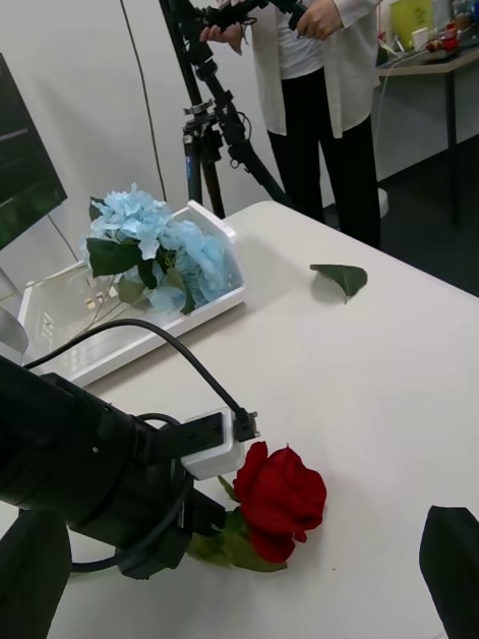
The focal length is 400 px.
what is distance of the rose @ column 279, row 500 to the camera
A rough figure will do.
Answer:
31 centimeters
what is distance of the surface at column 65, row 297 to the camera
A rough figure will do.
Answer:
79 centimeters
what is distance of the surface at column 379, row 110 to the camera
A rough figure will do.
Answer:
235 centimeters
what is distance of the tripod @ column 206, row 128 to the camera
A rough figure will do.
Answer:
108 centimeters
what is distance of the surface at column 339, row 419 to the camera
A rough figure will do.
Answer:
42 centimeters
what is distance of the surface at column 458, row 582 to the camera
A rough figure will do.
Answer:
8 centimeters
